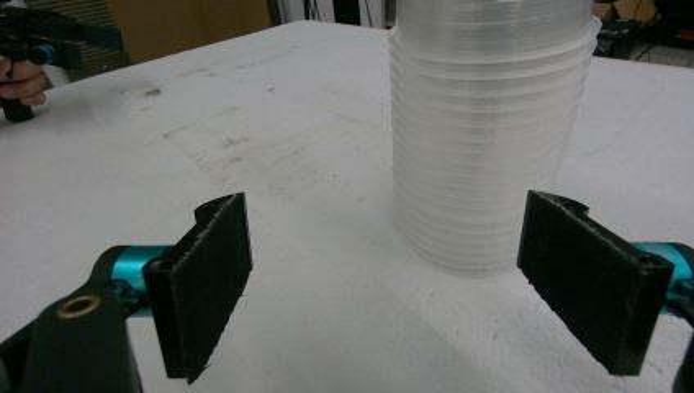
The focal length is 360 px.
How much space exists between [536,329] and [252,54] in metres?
0.500

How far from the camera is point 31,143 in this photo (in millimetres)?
340

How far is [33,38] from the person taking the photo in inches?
12.97

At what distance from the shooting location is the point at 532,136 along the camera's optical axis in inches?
4.72

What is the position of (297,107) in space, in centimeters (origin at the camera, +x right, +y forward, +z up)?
(-4.7, 33.6, 8.4)

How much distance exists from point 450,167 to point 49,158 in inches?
13.62

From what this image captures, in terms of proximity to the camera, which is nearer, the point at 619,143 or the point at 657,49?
the point at 619,143

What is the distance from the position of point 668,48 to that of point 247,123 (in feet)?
8.551

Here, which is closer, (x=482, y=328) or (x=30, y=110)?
(x=482, y=328)

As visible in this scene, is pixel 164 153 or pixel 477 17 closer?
pixel 477 17

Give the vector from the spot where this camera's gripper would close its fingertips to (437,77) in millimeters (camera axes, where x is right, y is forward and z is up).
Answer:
(21, 5, 46)

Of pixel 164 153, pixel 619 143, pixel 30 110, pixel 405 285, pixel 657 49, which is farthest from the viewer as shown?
pixel 657 49

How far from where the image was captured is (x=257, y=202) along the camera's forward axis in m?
0.220

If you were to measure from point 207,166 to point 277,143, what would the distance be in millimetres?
55

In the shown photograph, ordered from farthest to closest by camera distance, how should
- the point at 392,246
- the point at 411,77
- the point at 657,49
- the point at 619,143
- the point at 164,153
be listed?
the point at 657,49
the point at 164,153
the point at 619,143
the point at 392,246
the point at 411,77

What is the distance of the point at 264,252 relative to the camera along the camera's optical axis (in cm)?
18.4

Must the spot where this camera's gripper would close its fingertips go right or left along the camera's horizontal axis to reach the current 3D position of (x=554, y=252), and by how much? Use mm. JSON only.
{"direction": "right", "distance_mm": 41}

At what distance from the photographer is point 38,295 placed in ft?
0.584

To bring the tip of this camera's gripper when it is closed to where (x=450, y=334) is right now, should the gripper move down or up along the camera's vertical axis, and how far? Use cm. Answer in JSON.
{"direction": "down", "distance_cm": 4.7}

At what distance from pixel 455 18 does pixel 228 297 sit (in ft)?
0.330

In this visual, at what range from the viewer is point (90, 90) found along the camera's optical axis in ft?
1.503

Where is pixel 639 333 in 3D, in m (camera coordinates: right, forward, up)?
(0.053, 0.065, -0.025)

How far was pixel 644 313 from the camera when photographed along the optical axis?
0.063 m

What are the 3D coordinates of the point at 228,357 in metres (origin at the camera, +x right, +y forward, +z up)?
(-0.047, 0.139, -0.064)

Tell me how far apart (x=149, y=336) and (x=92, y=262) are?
0.238ft

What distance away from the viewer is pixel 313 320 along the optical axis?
14.9cm

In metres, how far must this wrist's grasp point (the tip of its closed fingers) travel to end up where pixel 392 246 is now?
0.068
